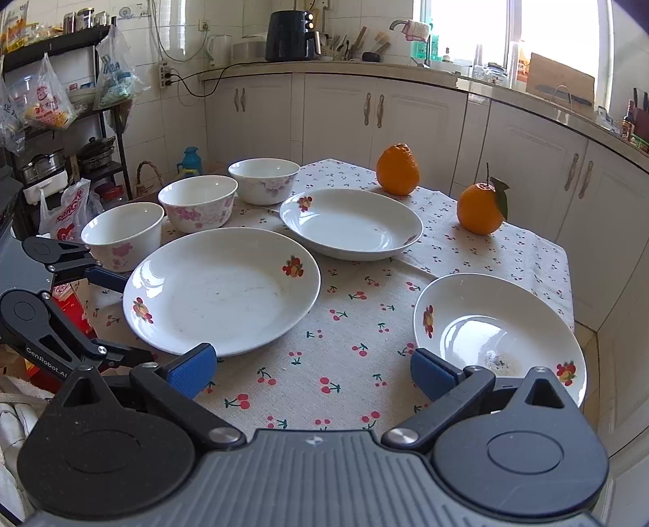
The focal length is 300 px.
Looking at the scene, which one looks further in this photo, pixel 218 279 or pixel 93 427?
pixel 218 279

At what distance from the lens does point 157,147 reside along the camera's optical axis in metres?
1.569

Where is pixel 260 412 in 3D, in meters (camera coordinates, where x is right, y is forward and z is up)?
(-0.037, 0.192, -0.092)

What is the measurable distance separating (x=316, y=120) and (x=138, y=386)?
1420mm

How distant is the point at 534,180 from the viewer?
0.809 meters

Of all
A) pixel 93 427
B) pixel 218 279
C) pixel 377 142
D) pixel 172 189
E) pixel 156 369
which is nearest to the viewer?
pixel 93 427

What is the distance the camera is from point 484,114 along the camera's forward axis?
817 millimetres

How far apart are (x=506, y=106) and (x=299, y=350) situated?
1053mm

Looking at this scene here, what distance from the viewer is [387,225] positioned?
40.7 cm

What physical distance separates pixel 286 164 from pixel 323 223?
140mm

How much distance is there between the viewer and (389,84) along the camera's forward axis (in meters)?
0.977

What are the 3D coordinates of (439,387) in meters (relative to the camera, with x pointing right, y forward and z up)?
(0.046, 0.100, -0.040)

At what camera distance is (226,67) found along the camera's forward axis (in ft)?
4.514

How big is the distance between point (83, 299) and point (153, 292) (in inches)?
4.16

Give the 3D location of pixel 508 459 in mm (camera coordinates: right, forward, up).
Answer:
(39, 43, -36)

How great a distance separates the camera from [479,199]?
395mm

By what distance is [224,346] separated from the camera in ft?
0.743

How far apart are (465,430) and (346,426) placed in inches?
5.91

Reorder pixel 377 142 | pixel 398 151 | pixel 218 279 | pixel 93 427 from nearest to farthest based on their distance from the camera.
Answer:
1. pixel 93 427
2. pixel 218 279
3. pixel 398 151
4. pixel 377 142

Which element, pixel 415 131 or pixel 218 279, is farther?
pixel 415 131

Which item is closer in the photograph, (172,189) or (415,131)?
(172,189)

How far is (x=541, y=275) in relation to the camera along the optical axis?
13.90 inches
